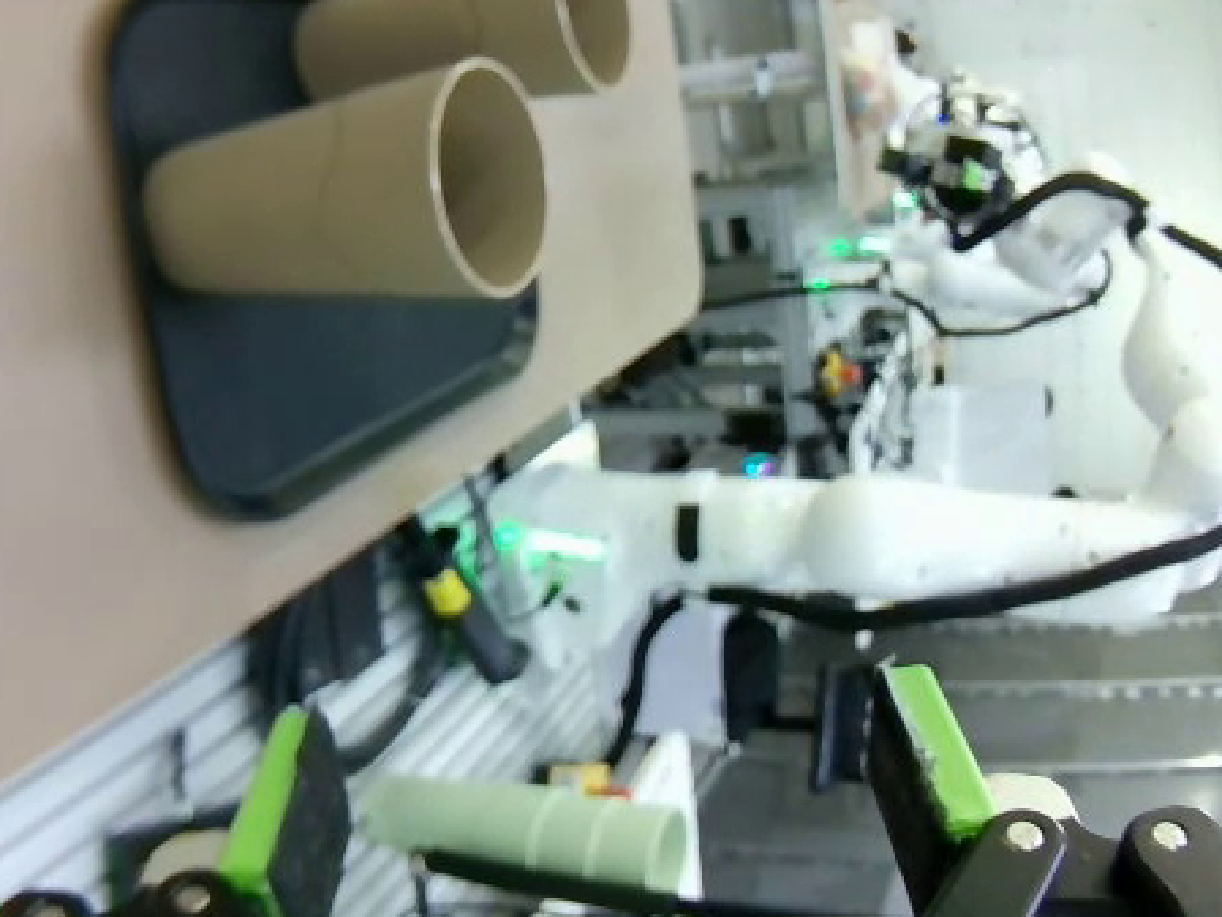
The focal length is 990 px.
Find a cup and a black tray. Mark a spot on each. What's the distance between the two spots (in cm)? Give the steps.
Cup: pixel (395, 189), depth ≈ 32.3 cm
Black tray: pixel (287, 387), depth ≈ 48.4 cm
Difference across the image ≈ 10.5 cm
Depth difference = 48.4 - 32.3 = 16.1 cm
Total distance = √(difference across the image² + depth difference²) = √(10.5² + 16.1²) = 19.2 cm
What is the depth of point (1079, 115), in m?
4.277
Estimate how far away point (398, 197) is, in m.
0.323
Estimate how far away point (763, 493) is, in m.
0.909
